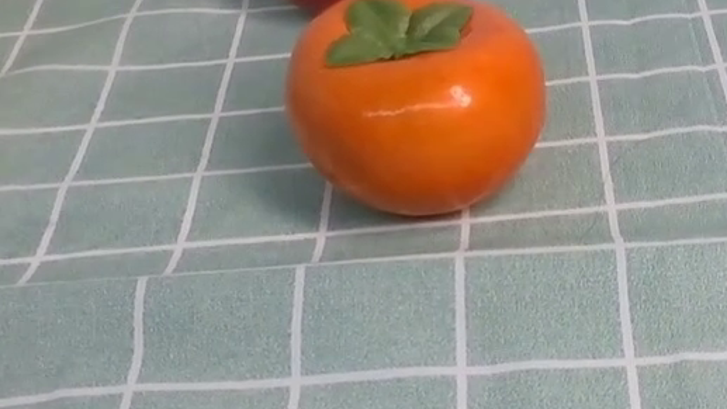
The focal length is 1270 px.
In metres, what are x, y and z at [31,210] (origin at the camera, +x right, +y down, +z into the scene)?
(-0.118, 0.002, 0.469)

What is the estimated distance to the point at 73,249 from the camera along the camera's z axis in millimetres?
447

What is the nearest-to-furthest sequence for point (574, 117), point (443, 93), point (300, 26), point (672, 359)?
1. point (672, 359)
2. point (443, 93)
3. point (574, 117)
4. point (300, 26)

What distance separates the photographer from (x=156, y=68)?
53.9 cm

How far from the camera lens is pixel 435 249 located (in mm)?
416

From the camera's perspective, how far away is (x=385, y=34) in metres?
0.413

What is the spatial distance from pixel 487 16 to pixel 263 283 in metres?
0.115

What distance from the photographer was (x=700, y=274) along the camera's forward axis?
0.376m

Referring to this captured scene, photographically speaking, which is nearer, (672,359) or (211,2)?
(672,359)

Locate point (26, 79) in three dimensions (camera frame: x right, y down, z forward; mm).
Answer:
(-139, -52, 545)

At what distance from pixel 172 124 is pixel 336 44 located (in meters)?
0.114

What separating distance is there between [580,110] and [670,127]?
0.035m

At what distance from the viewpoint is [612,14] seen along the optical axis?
20.63 inches

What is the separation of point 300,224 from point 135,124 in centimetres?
10.2

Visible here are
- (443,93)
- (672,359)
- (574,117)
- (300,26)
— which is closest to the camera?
(672,359)

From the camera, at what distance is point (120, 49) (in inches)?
21.82

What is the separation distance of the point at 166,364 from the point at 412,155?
98mm

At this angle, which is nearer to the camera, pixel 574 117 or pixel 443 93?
pixel 443 93

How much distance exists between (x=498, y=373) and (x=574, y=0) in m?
0.228

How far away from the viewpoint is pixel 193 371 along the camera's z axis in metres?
0.379

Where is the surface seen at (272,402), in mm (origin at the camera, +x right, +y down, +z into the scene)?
(-26, 57, 367)

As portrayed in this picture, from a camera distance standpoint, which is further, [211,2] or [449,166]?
[211,2]

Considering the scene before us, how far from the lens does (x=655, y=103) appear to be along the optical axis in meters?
0.467
